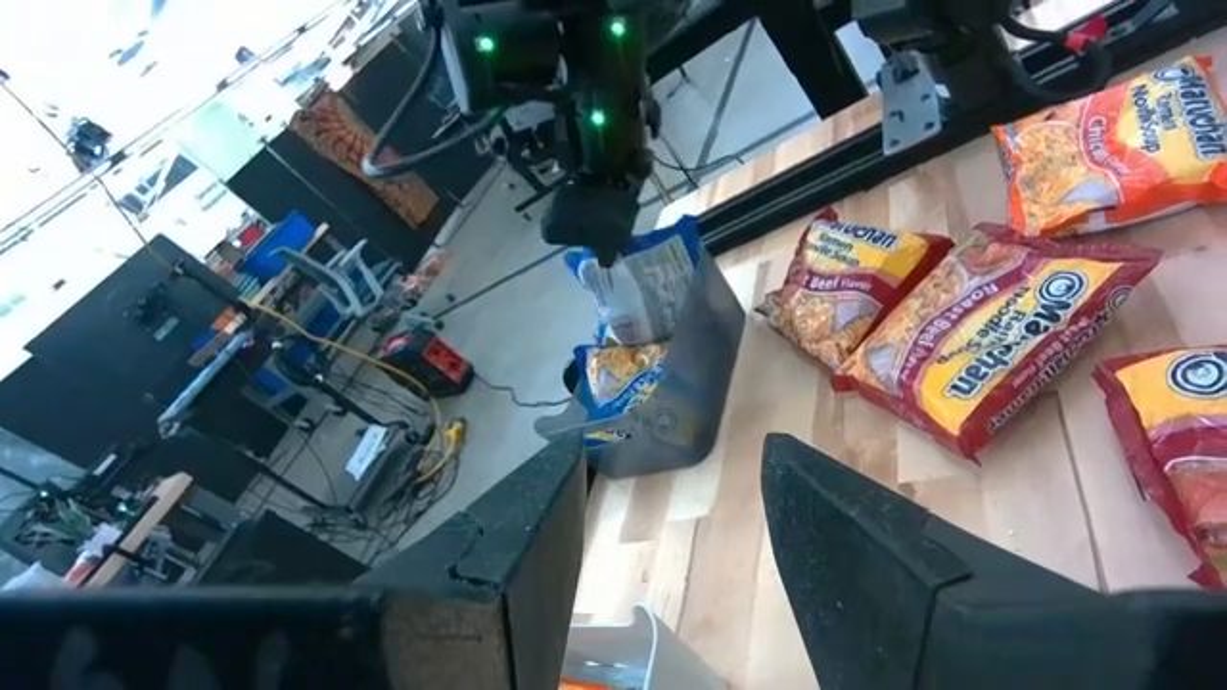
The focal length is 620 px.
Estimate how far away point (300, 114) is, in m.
4.876
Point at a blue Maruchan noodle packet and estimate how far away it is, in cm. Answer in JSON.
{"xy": [641, 288], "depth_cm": 51.5}
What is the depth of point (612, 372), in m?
0.545
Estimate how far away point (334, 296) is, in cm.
430.4
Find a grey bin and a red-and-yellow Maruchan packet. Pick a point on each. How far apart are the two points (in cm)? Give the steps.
Grey bin: pixel (671, 428), depth ≈ 46.3 cm
Red-and-yellow Maruchan packet: pixel (1114, 160), depth ≈ 36.8 cm
Difference across the image ≈ 31.0 cm
Depth difference = 46.3 − 36.8 = 9.5 cm
Straight-line distance = √(difference across the image² + depth difference²) = √(31.0² + 9.5²) = 32.4 cm
